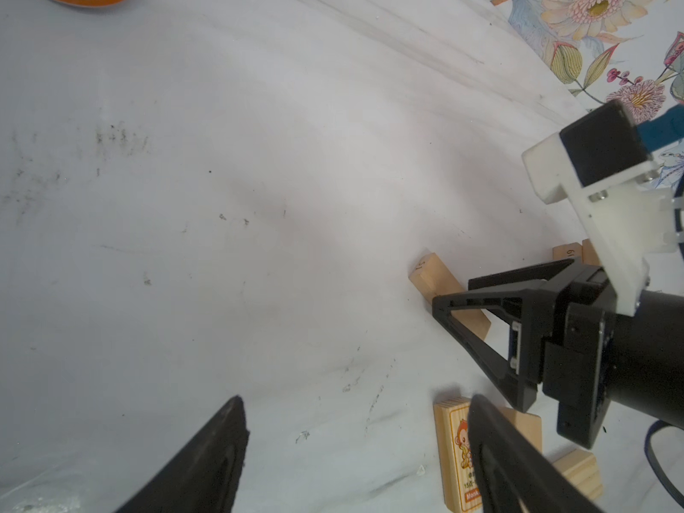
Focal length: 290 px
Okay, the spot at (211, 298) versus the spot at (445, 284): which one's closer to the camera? spot at (211, 298)
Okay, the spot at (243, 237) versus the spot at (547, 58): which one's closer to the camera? spot at (243, 237)
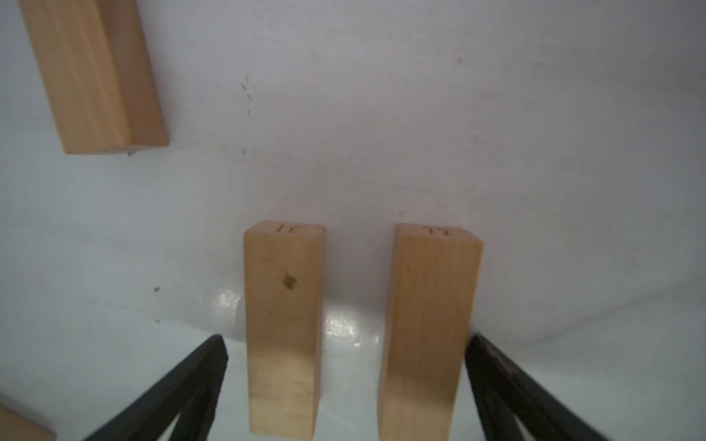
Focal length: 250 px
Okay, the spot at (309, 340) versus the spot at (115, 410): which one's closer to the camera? spot at (309, 340)
